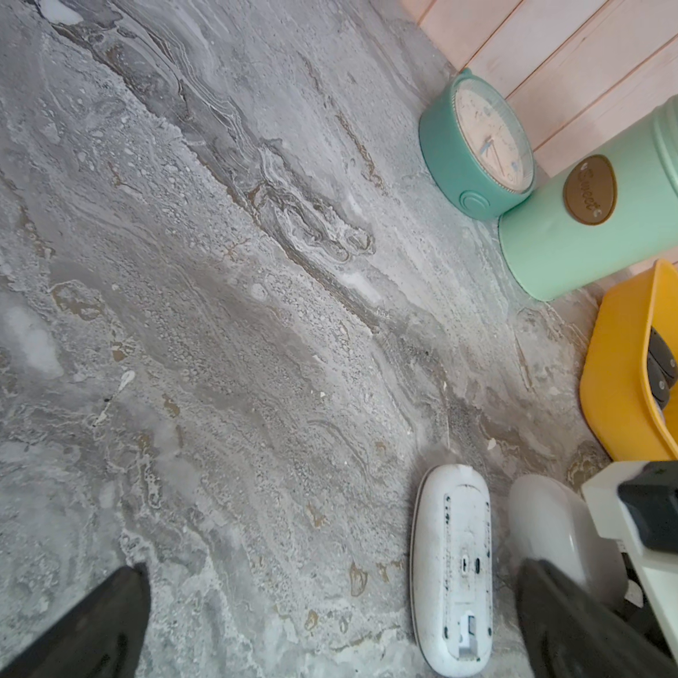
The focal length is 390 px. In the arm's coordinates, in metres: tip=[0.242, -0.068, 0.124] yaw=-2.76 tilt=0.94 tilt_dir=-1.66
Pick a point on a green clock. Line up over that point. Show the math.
Green clock: at (476, 148)
Going straight down, the gripper lands at: (208, 539)
Offset right in the picture: about 0.186 m
Offset up in the picture: about 0.281 m
Picture right, in the arm's axes = (cos(yaw), sin(yaw)) = (cos(-2.76), sin(-2.76)) = (-0.928, -0.372)
Picture up, in the arm's axes = (-sin(yaw), cos(yaw)) = (0.372, -0.928)
Move = offset right * picture right + offset up * picture up = 0.186 * (-0.928, -0.372) + 0.281 * (0.372, -0.928) = (-0.068, -0.330) m
Goal = tip + move = (0.242, -0.068) + (-0.068, -0.330) = (0.174, -0.398) m
Length of the move = sqrt((-0.068)^2 + (-0.330)^2) = 0.337 m
Lined up to begin with (within 0.02 m)? 0.337 >= 0.02, so no
